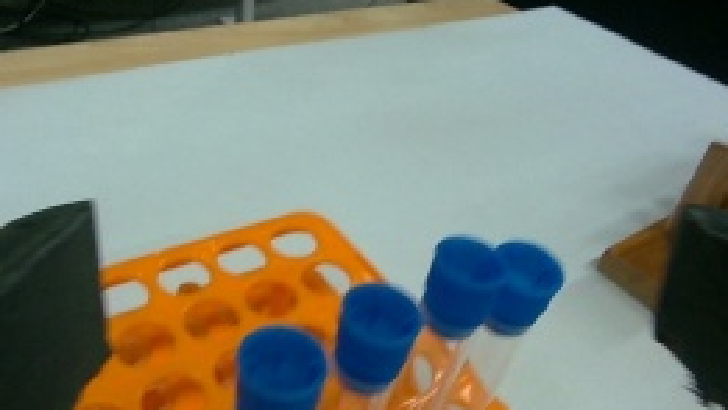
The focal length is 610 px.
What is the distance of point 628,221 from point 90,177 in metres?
0.312

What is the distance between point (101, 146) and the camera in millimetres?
342

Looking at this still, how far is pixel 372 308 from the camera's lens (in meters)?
0.122

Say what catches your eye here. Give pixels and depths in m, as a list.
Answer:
- orange tube rack (207, 333): 0.198 m

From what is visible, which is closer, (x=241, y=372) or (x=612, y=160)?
(x=241, y=372)

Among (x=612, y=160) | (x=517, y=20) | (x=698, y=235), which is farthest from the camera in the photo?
(x=517, y=20)

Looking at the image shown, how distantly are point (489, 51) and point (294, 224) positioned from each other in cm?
37.2

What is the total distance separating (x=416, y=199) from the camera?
353mm

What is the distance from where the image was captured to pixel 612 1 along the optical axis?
1.211 m

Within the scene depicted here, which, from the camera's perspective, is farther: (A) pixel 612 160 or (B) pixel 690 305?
(A) pixel 612 160

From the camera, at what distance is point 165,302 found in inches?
7.78

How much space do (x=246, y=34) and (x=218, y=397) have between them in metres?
0.433

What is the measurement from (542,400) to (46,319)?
22.6 centimetres

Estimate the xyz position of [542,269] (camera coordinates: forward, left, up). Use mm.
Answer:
(141, -40, -15)

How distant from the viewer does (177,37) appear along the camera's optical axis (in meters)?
0.522

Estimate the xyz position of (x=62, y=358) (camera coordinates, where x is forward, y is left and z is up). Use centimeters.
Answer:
(7.5, 3.9, -2.0)

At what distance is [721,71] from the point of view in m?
1.066

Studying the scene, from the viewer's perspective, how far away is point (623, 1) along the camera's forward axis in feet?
3.910
